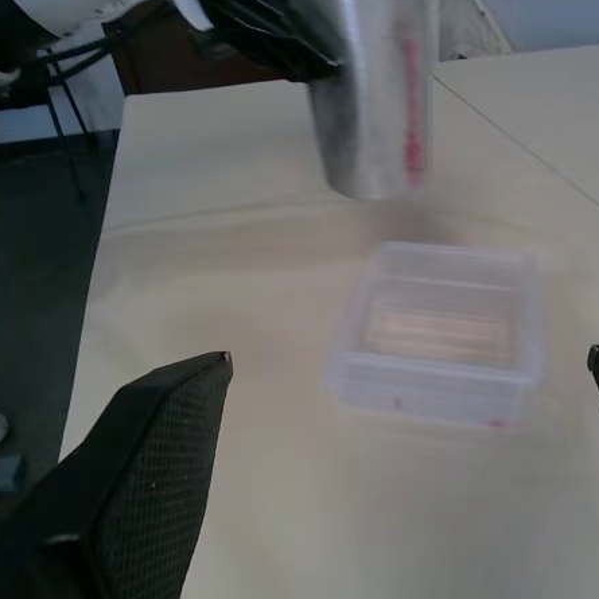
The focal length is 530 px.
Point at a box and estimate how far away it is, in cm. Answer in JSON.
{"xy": [439, 345], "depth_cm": 31.6}
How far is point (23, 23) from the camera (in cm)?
28.1
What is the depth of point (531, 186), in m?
0.472
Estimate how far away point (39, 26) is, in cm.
28.6
